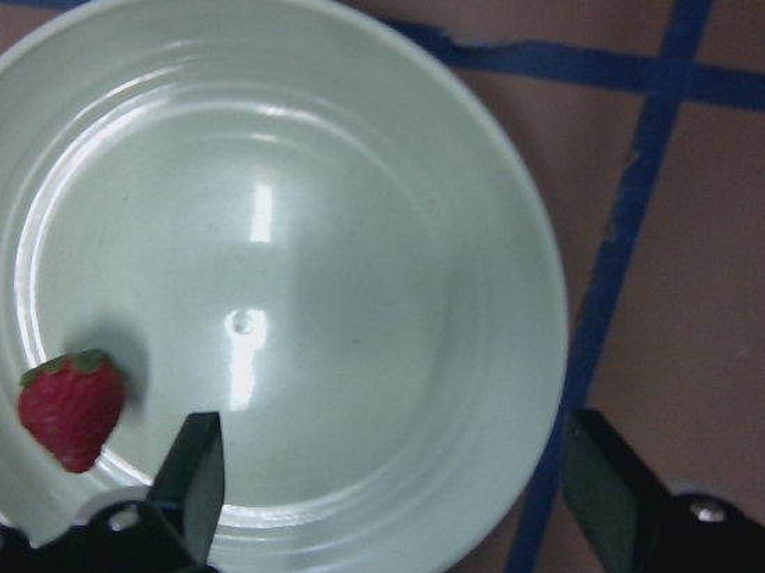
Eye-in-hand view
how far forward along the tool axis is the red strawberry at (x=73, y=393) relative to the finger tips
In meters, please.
around 0.039 meters
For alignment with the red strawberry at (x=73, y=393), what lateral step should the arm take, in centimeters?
9.6 centimeters left
